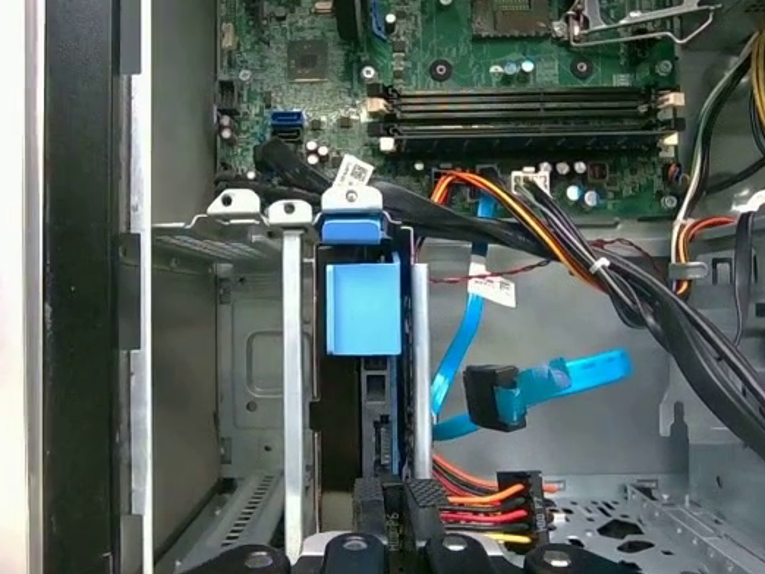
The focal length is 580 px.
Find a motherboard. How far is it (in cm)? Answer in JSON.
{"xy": [400, 47], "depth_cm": 30.8}
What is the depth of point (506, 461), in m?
0.319
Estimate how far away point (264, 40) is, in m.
0.307
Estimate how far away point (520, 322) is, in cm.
32.3
